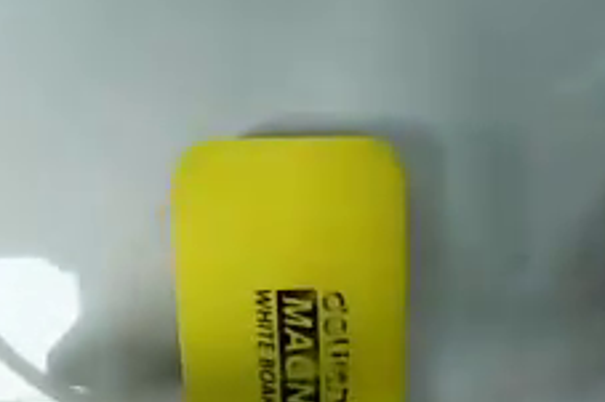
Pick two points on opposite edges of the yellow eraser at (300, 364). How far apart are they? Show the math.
Physical span ≈ 4.7 cm
Opposite edges: (185, 367), (403, 362)
Span in the image = sqrt((403 - 185)^2 + (367 - 362)^2) = 218 px
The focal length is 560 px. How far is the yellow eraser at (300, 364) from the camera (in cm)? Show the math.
Depth = focal length * physical span / span in the image = 560 * 4.7 / 218 = 12.1 cm
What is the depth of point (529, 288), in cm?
14.6
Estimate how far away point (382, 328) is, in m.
0.115
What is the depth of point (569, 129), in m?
0.150
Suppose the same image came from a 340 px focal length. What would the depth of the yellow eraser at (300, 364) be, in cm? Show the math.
Depth = focal length * physical span / span in the image = 340 * 4.7 / 218 = 7.3 cm
